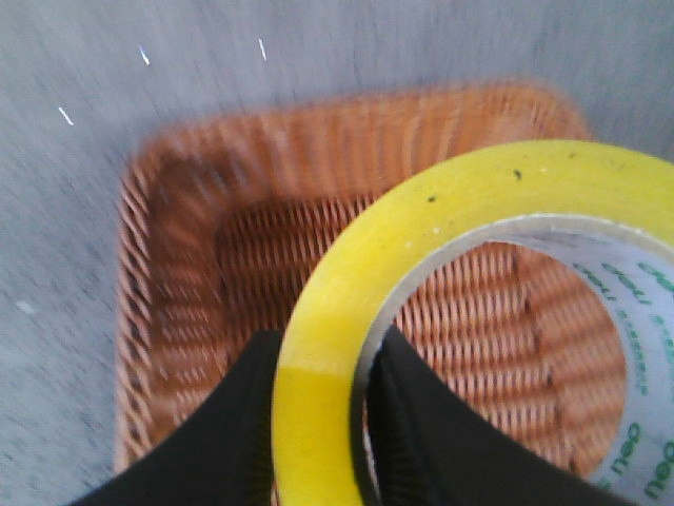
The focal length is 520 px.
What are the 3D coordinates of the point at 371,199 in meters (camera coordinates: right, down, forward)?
(0.021, -0.019, 0.326)

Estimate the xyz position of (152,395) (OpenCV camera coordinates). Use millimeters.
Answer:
(-85, 76, 239)

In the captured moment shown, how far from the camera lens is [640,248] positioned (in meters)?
0.096

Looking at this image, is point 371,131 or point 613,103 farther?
point 613,103

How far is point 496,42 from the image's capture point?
14.60 inches

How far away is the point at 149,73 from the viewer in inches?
14.25

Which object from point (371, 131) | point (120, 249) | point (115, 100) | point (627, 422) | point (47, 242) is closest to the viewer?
point (627, 422)

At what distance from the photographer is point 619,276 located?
116 millimetres

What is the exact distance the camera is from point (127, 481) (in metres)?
0.061

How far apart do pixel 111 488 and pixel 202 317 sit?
23.4 cm

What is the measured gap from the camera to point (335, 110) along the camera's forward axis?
28.1cm

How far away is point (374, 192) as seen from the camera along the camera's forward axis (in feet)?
1.075

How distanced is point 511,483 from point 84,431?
0.959 ft

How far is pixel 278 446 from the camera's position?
91 mm

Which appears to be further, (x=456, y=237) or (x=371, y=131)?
(x=371, y=131)

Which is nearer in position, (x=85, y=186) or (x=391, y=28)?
(x=85, y=186)

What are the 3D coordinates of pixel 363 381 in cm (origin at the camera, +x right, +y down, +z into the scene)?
(0.5, 2.7, 9.3)

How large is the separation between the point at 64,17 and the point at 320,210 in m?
0.243

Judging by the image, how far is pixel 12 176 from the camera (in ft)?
1.103

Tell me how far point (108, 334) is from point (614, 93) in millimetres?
365

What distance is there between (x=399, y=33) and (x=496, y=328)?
0.713 ft

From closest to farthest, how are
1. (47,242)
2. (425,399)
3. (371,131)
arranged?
(425,399) → (371,131) → (47,242)

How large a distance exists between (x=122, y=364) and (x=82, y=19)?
0.271 meters
